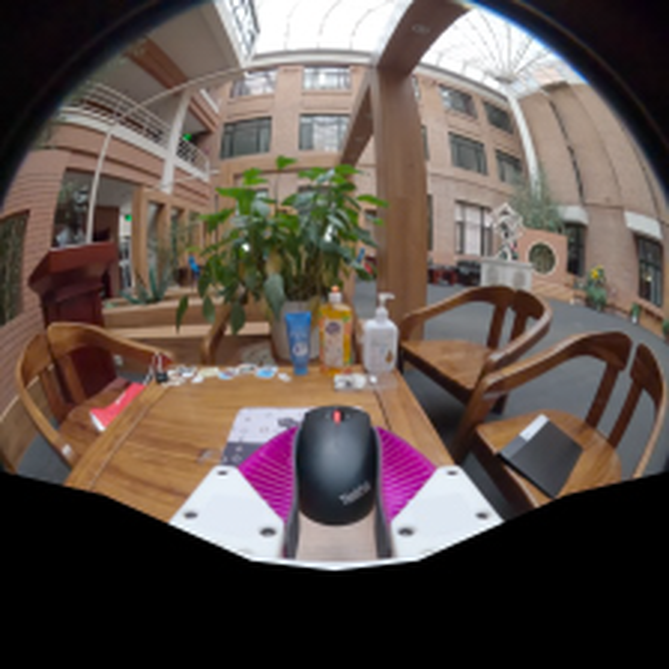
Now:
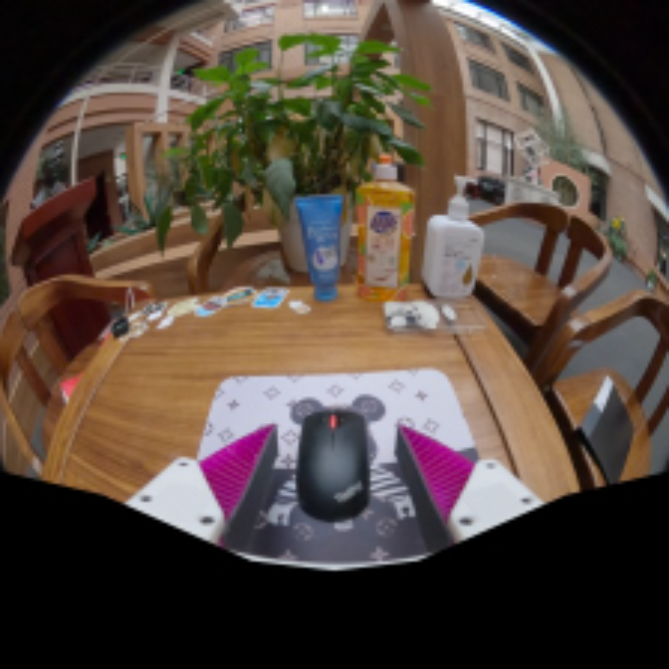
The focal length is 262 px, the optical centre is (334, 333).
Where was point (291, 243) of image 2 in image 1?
[279, 336]
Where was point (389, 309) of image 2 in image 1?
[337, 378]
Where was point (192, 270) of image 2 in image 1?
[204, 348]
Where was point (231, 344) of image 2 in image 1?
[244, 394]
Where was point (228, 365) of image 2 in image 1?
[243, 404]
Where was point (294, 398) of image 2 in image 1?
[280, 417]
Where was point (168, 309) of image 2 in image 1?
[197, 371]
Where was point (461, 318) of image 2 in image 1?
[380, 381]
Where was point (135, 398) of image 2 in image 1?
[183, 416]
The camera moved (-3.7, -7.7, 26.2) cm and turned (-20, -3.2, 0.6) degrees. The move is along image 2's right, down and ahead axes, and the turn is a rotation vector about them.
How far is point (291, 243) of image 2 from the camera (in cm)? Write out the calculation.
Match in image 1: (279, 336)
Lens distortion: small
Corrected for the turn = (279, 336) rotated by (20, 3.2, -0.6) degrees = (291, 242)
Parallax in y = 242 - 243 = -1 px, too small to triangulate
Depth ~ 80.2 cm
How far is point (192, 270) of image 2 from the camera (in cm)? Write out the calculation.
Match in image 1: (204, 348)
Lens distortion: too large to triangulate
Depth ~ 67.4 cm
